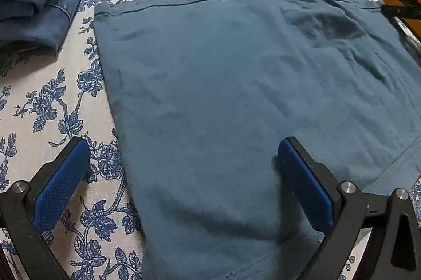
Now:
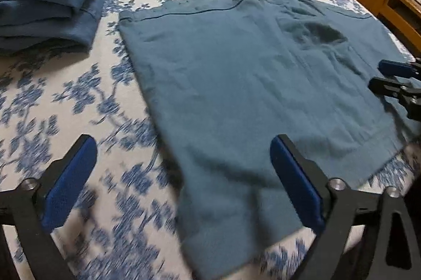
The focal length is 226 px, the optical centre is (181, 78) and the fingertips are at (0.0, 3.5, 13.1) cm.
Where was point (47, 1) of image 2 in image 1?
out of view
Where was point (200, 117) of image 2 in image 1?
[177, 141]
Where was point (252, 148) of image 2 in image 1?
[243, 186]
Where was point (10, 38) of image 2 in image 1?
out of view
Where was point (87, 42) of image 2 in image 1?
[53, 43]
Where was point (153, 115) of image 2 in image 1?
[119, 137]
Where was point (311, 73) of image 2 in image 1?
[323, 77]
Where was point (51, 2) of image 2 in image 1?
out of view
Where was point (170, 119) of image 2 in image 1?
[138, 144]
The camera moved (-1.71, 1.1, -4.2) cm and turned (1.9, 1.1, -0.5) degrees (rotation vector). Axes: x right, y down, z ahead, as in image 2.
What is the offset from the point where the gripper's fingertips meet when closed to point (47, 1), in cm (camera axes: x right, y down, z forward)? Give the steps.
Same point in image 1: out of view, so can't triangulate
Depth by eye ~ 16.9 cm
Right of the camera ~ -12.1 cm
Down from the camera ~ -7.0 cm
Offset = (right, down, depth) - fingertips = (-12.1, -7.0, 16.9) - (0.0, 3.5, 13.1) = (-12.1, -10.5, 3.8) cm
Between the fingers? no
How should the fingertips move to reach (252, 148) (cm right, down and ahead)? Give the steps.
Same point in image 1: (243, 186)
Lens distortion: too large to triangulate
Depth by eye ~ 14.2 cm
Right of the camera ~ 4.7 cm
Down from the camera ~ 4.7 cm
Offset = (right, down, depth) - fingertips = (4.7, 4.7, 14.2) - (0.0, 3.5, 13.1) = (4.7, 1.2, 1.1) cm
Between the fingers? maybe
